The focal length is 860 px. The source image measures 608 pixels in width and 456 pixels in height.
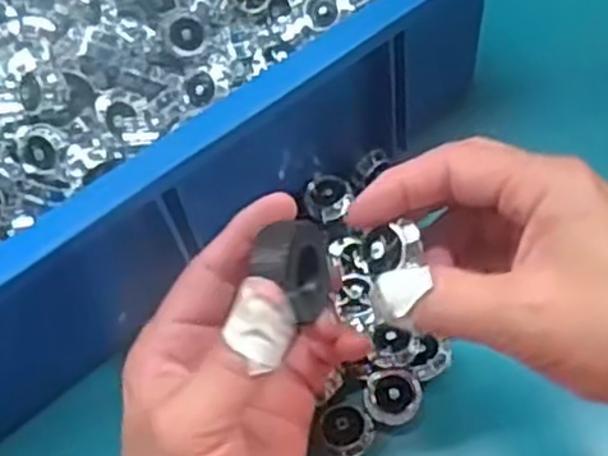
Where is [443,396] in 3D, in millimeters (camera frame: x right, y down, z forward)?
(81, 97, 485)

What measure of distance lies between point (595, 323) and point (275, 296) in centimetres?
10.6

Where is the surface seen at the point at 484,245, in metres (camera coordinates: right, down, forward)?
(0.070, 0.007, 0.328)

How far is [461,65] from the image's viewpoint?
0.485 meters

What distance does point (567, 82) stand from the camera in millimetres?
536

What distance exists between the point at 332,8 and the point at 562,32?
0.174 m

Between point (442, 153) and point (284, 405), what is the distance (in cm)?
11.7

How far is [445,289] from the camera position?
28.0 centimetres

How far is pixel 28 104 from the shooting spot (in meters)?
0.445

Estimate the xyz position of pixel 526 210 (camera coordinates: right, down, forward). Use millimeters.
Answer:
(75, -6, 284)

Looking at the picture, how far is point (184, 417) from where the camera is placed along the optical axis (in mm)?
287

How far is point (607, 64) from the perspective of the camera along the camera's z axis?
53.0cm

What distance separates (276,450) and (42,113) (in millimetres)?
212

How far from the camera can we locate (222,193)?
0.385 meters

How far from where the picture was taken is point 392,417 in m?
0.378

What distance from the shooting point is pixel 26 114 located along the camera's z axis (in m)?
0.441
